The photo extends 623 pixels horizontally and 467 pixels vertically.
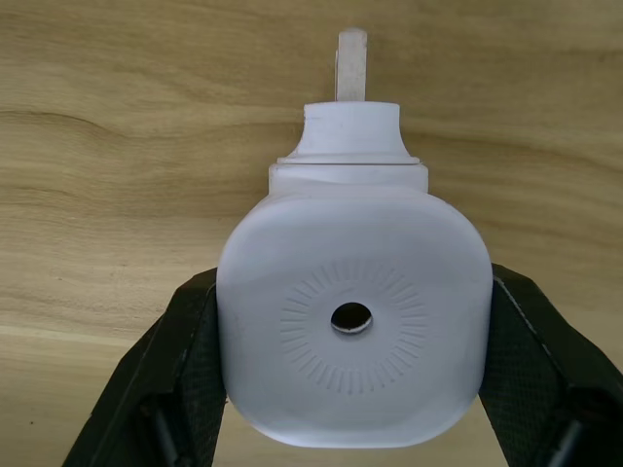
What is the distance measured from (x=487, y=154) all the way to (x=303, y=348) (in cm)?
7.4

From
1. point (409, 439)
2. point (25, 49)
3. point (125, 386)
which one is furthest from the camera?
point (25, 49)

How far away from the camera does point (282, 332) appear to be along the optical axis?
0.250 ft

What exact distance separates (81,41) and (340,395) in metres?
0.11

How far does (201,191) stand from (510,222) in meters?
0.09

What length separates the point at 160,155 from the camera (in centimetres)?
11.0

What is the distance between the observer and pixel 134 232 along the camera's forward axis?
117mm

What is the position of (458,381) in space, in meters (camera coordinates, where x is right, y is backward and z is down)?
(0.030, -0.078, 0.030)

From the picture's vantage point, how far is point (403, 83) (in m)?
0.10

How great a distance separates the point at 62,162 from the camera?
11.1 cm

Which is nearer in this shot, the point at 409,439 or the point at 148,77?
the point at 409,439

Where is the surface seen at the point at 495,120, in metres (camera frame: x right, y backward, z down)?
(0.050, -0.102, -0.032)

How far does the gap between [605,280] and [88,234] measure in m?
0.16

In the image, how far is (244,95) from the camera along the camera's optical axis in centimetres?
10.4

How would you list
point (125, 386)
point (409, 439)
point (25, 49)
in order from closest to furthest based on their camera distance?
point (125, 386) → point (409, 439) → point (25, 49)

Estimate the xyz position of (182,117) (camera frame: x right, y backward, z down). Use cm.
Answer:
(-3.6, -10.6, -3.4)

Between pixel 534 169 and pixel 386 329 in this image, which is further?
pixel 534 169

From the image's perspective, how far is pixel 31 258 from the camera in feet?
0.40

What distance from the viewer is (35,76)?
10.4cm

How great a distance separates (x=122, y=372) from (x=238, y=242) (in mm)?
29

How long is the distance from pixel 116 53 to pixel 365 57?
68 mm

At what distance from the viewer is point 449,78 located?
99 mm
